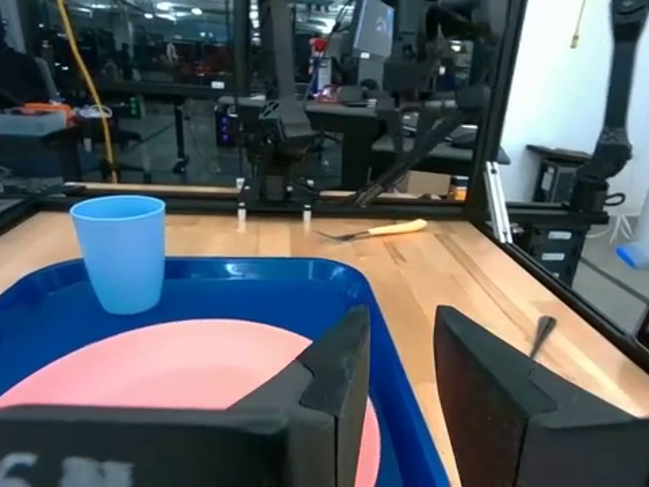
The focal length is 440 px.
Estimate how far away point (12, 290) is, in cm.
40.2
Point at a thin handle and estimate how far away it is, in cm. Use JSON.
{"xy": [414, 225], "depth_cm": 74.5}
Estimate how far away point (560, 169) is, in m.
3.54
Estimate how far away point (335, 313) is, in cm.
46.7
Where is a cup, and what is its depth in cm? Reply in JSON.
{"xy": [119, 223], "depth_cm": 39.3}
